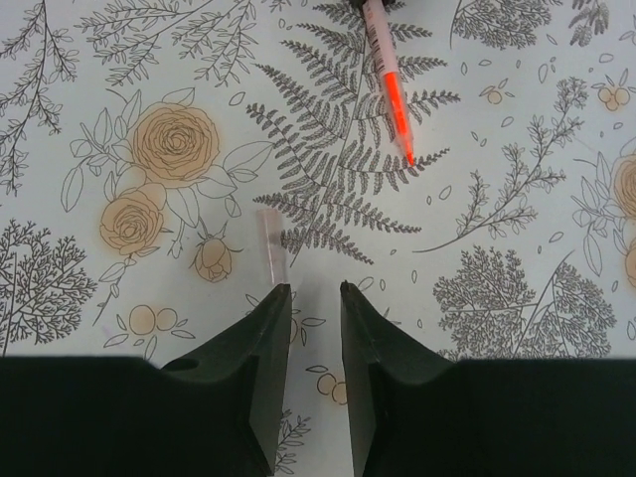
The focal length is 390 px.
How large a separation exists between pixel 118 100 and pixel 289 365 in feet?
0.471

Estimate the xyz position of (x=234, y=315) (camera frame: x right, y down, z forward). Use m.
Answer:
(-0.037, 0.032, 0.170)

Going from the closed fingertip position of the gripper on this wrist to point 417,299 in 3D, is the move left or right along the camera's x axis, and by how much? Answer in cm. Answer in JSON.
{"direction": "right", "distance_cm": 4.7}

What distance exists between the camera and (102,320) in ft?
0.539

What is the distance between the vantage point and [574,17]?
21.1 cm

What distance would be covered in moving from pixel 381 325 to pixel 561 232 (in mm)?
140

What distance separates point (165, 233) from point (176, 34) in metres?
0.097

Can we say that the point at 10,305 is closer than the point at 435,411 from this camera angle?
No

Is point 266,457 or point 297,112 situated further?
point 297,112

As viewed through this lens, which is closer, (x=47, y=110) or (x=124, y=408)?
(x=124, y=408)

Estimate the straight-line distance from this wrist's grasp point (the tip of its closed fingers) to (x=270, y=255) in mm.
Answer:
35

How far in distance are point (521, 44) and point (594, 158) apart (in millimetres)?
71

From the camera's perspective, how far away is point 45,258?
0.544ft

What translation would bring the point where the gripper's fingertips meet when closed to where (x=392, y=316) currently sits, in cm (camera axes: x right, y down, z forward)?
(3.5, 1.4, 2.7)

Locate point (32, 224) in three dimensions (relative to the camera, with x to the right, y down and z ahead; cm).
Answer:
(-12.4, -0.8, 16.7)

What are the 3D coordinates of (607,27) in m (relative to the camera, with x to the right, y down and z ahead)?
(0.159, -0.118, 0.212)

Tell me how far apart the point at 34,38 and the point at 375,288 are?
19.6 centimetres

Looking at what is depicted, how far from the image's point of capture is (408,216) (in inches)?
7.26

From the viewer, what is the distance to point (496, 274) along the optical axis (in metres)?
0.184

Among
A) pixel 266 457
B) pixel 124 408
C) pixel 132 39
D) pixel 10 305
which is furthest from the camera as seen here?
pixel 132 39

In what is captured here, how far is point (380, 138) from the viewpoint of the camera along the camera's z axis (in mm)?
189

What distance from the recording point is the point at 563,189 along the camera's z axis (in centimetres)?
19.5

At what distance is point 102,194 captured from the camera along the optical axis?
0.172 meters

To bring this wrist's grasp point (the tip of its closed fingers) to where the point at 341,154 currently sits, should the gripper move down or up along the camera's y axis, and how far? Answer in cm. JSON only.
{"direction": "up", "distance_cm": 6.1}

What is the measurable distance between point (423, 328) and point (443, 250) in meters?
0.037

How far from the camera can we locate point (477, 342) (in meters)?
0.179

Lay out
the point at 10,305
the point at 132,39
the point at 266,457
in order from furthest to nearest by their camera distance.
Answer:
the point at 132,39
the point at 10,305
the point at 266,457
